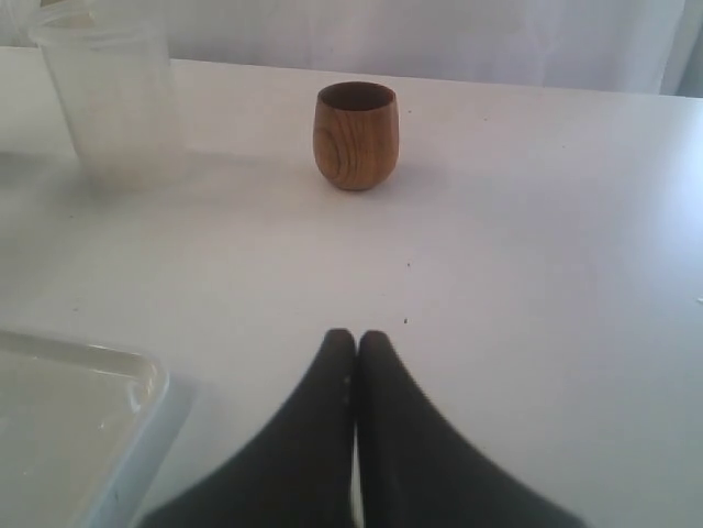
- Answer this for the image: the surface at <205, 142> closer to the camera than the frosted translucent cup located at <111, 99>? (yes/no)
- no
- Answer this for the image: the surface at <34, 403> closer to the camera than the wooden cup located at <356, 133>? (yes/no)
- yes
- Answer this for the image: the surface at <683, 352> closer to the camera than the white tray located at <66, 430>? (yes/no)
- no
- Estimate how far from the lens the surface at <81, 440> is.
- 29.2 cm
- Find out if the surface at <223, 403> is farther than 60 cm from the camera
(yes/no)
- no
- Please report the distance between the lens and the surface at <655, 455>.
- 29.1 cm
